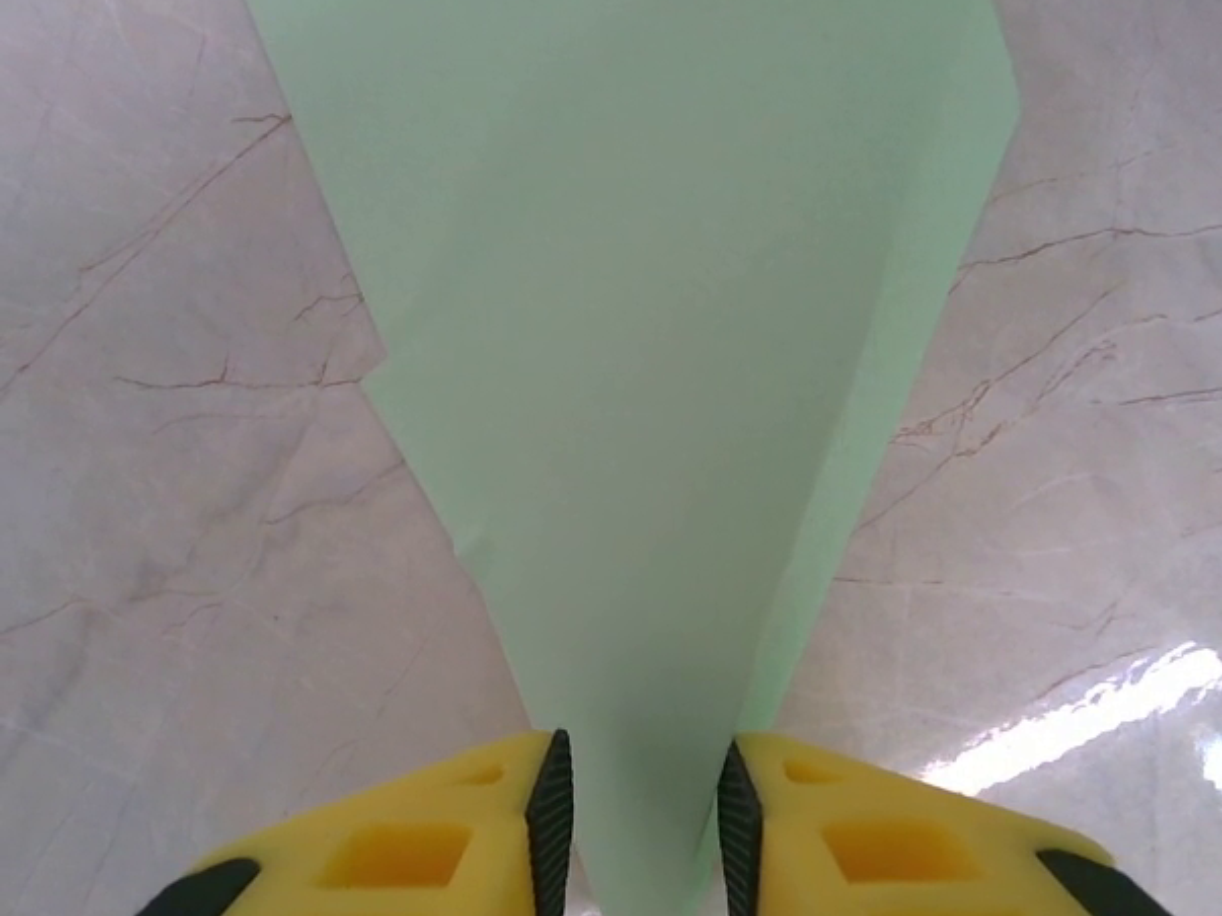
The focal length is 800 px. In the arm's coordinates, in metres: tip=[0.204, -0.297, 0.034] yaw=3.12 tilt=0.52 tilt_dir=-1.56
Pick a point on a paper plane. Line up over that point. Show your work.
Paper plane: at (649, 290)
Where the gripper would land: (645, 733)
Offset right in the image ≈ 0.002 m
Offset up in the image ≈ 0.062 m
Image right, in the arm's axes = (cos(yaw), sin(yaw)) = (cos(3.12), sin(3.12)) = (-1.000, 0.022)
Image up, in the arm's axes = (-sin(yaw), cos(yaw)) = (-0.022, -1.000)
Move = offset right · image right + offset up · image up = 0.002 · (-1.000, 0.022) + 0.062 · (-0.022, -1.000) = (-0.003, -0.062) m
Goal = tip + move = (0.204, -0.297) + (-0.003, -0.062) = (0.201, -0.359) m
Length of the move = √((-0.003)² + (-0.062)²) = 0.062 m
Already lined up (within 0.02 m)? 0.062 ≥ 0.02, so no
